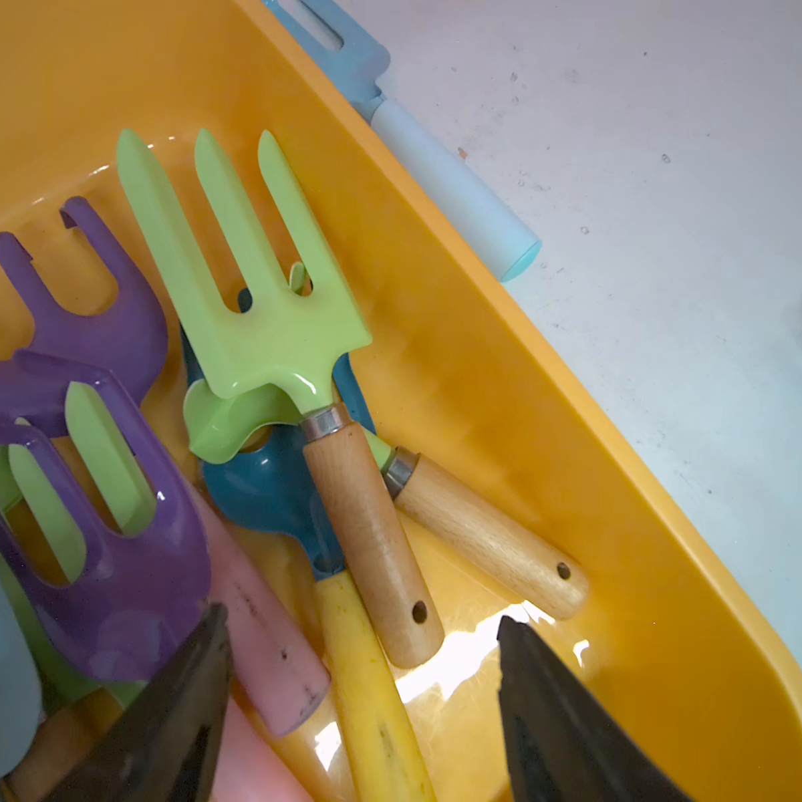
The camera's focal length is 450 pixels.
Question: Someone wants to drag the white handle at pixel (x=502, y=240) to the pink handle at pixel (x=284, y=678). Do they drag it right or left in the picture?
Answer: left

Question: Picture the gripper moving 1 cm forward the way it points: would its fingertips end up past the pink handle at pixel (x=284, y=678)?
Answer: No.

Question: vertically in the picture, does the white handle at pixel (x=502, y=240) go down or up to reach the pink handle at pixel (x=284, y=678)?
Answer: down

